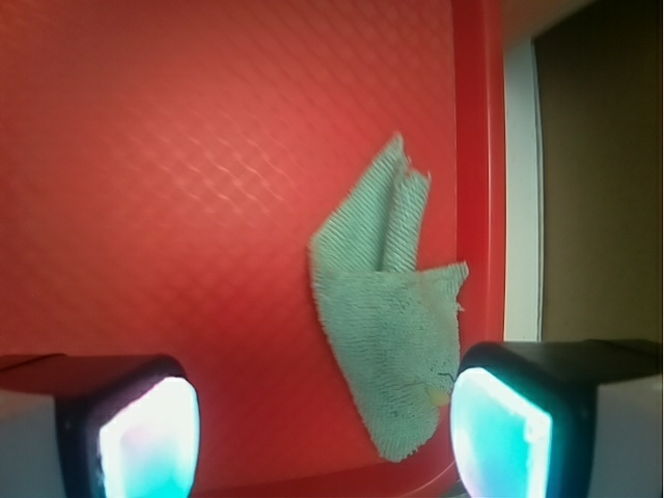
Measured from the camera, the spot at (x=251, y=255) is 14.9 cm away.
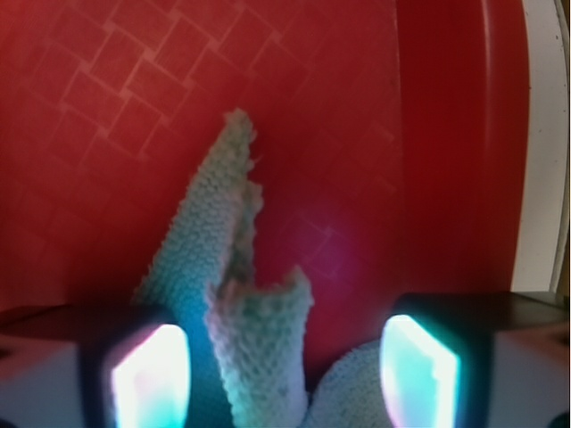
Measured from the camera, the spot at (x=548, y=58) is 6.7 cm away.
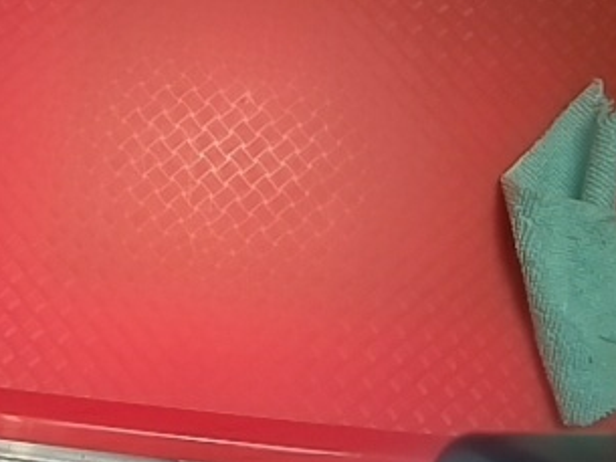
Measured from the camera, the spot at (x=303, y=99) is 31.2 cm away.
